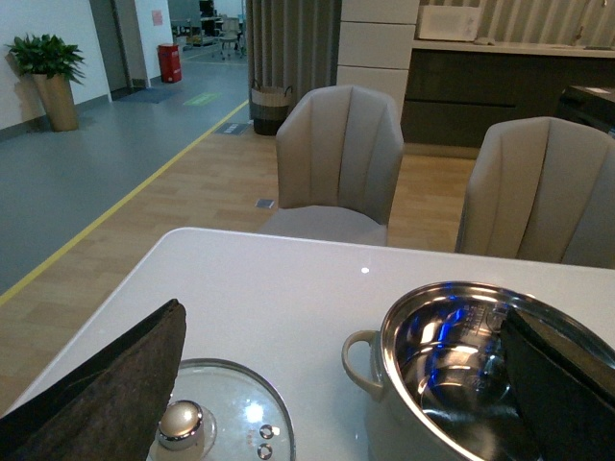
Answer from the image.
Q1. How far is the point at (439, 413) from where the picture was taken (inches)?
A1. 16.6

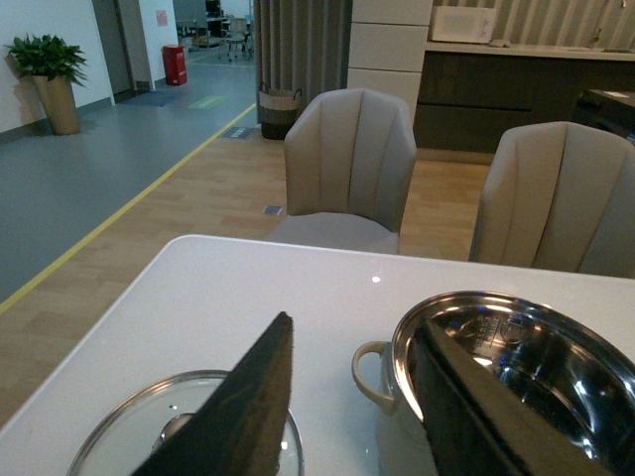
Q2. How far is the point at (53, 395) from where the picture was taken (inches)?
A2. 19.2

